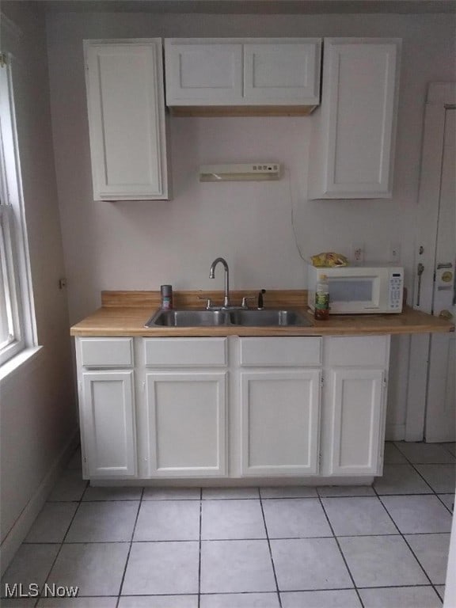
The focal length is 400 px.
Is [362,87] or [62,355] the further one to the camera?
[62,355]

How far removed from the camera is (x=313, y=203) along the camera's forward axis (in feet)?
8.00

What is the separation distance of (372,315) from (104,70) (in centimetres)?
190

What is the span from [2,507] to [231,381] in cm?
111

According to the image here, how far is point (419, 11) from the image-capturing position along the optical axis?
2229 mm

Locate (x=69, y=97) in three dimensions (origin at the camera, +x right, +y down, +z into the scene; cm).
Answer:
(-92, -120, 231)

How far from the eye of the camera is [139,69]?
6.61 feet

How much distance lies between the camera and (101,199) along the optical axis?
216cm

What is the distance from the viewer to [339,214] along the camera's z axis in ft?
8.05

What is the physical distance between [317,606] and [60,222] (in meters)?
2.31

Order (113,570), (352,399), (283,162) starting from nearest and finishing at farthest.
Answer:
(113,570), (352,399), (283,162)

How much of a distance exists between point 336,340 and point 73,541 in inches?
60.1

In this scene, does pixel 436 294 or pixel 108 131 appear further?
pixel 436 294

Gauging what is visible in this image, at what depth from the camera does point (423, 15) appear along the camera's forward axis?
2.26 m

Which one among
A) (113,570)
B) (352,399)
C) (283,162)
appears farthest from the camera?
(283,162)

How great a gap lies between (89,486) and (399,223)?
7.75 feet

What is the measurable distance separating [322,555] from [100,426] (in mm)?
1196

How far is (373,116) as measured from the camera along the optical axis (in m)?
2.06

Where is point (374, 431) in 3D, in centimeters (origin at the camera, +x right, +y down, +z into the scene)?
(76, 66, 205)

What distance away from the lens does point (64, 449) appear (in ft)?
7.80

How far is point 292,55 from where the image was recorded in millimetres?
2002

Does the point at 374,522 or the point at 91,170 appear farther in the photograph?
the point at 91,170

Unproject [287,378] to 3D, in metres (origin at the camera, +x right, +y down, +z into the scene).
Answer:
(0.30, 0.37, 1.99)
